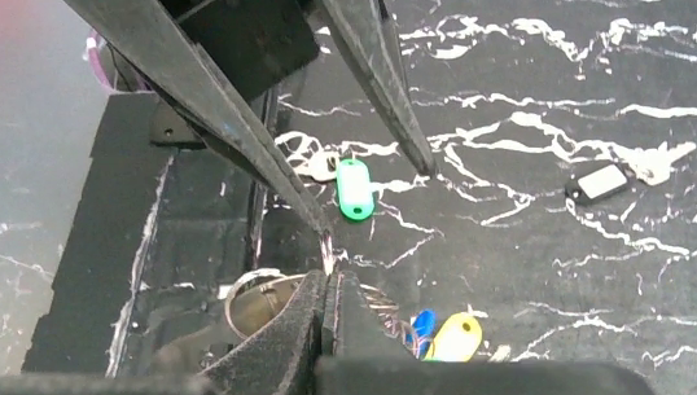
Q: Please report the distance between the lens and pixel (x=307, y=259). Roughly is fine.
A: The camera is 35 centimetres from pixel (x=307, y=259).
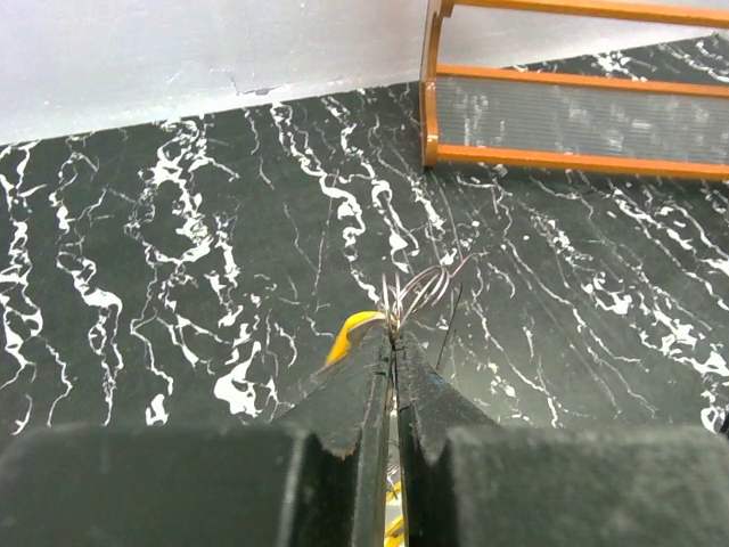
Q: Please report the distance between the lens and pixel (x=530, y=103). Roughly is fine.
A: The camera is 57 centimetres from pixel (x=530, y=103).
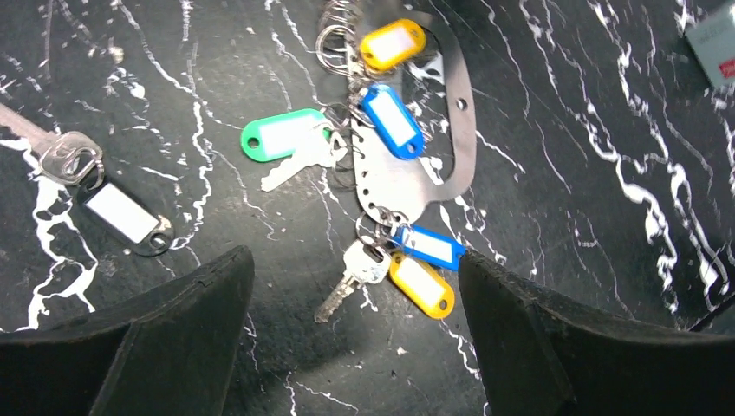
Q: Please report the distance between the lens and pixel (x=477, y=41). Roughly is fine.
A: The camera is 25 centimetres from pixel (x=477, y=41).
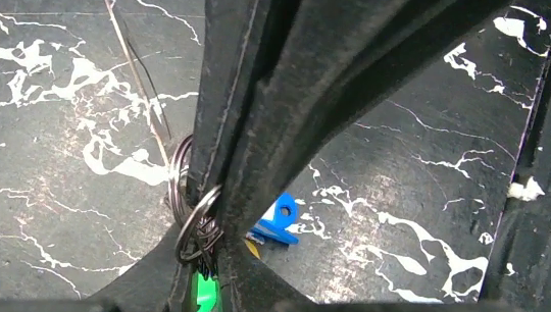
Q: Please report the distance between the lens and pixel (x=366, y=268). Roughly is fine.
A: The camera is 23 centimetres from pixel (x=366, y=268).
